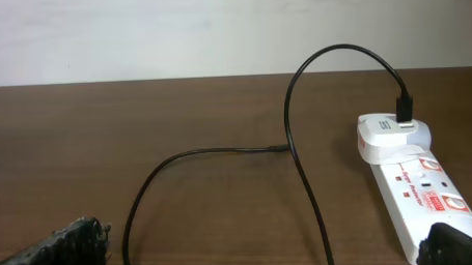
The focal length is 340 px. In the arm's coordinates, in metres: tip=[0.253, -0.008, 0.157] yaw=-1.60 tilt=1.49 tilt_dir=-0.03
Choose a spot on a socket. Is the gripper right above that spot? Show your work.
Socket: pixel (431, 203)
Going straight down, the gripper lands: below the image
Gap right in the image ≈ 0.138 m
Gap up in the image ≈ 0.155 m
Image right, in the arm's axes = (cos(yaw), sin(yaw)) = (cos(-1.60), sin(-1.60)) = (-0.029, -1.000)
Image up, in the arm's axes = (-sin(yaw), cos(yaw)) = (1.000, -0.029)
Move = gap right × image right + gap up × image up = 0.138 × (-0.029, -1.000) + 0.155 × (1.000, -0.029) = (0.151, -0.142) m
Goal = tip + move = (0.253, -0.008) + (0.151, -0.142) = (0.404, -0.150) m
Distance to move = √(0.151² + (-0.142)²) = 0.207 m
Lined up (within 0.02 m)? 0.207 ≥ 0.02, so no
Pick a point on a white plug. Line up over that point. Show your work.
White plug: pixel (392, 134)
Going straight down, the gripper lands: below the image
Gap right in the image ≈ 0.121 m
Gap up in the image ≈ 0.221 m
Image right, in the arm's axes = (cos(yaw), sin(yaw)) = (cos(-1.60), sin(-1.60)) = (-0.029, -1.000)
Image up, in the arm's axes = (-sin(yaw), cos(yaw)) = (1.000, -0.029)
Move = gap right × image right + gap up × image up = 0.121 × (-0.029, -1.000) + 0.221 × (1.000, -0.029) = (0.217, -0.127) m
Goal = tip + move = (0.253, -0.008) + (0.217, -0.127) = (0.470, -0.135) m
Distance to move = √(0.217² + (-0.127)²) = 0.251 m
Already lined up (within 0.02 m)? 0.251 ≥ 0.02, so no
